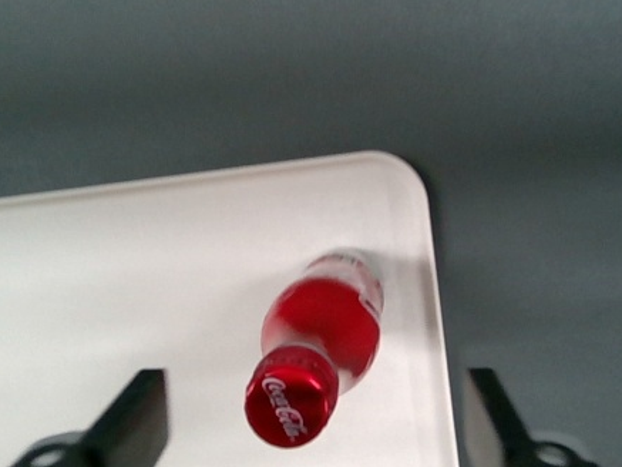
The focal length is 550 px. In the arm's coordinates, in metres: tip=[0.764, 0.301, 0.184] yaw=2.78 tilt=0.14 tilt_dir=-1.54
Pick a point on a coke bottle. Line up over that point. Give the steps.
Coke bottle: at (313, 343)
Spot straight below the gripper: (337, 312)
Error right in the picture ≈ -0.008 m
Error up in the picture ≈ -0.008 m
Picture right, in the arm's axes = (cos(yaw), sin(yaw)) = (cos(2.78), sin(2.78)) = (-0.935, 0.354)
Picture up, in the arm's axes = (-sin(yaw), cos(yaw)) = (-0.354, -0.935)
Move = error right * picture right + error up * picture up = -0.008 * (-0.935, 0.354) + (-0.008) * (-0.354, -0.935) = (0.010, 0.005) m
Goal = tip + move = (0.764, 0.301) + (0.010, 0.005) = (0.774, 0.306) m
Distance to move = sqrt(0.010^2 + 0.005^2) = 0.011 m
Already lined up (within 0.02 m)? 0.011 < 0.02, so yes
